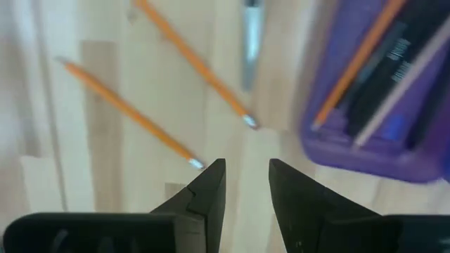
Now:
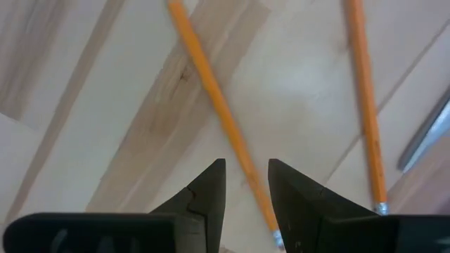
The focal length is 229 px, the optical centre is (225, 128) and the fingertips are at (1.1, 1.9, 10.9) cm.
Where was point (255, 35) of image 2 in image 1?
[117, 61]
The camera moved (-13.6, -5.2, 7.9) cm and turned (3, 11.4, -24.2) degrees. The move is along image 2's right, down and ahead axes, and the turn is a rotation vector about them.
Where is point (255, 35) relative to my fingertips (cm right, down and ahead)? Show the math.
Same point in image 1: (117, 61)
Lens distortion: small
Corrected for the turn = (117, 61) rotated by (-3, -11.4, 24.2) degrees = (99, 16)
Shift in x = 99 - 255 = -156 px
Pixels from centre = 99 - 225 = -126 px
Depth = (focal length * move right - pixels from centre * move ahead) / shift = (229 * (-13.6) - (-126) * 7.9) / (-156) = (-3114.4 - (-995.4)) / (-156) = -2119 / (-156) = 13.6 cm
Right of the camera = (x - centre x) * depth / focal length = (255 - 225) * 13.6 / 229 = 1.8 cm
Down from the camera = (y - centre y) * depth / focal length = (35 - 128) * 13.6 / 229 = -5.5 cm
Offset = (right, down, depth) - fingertips = (1.8, -5.5, 13.6) - (1.1, 1.9, 10.9) = (0.7, -7.4, 2.7) cm
Between the fingers? no
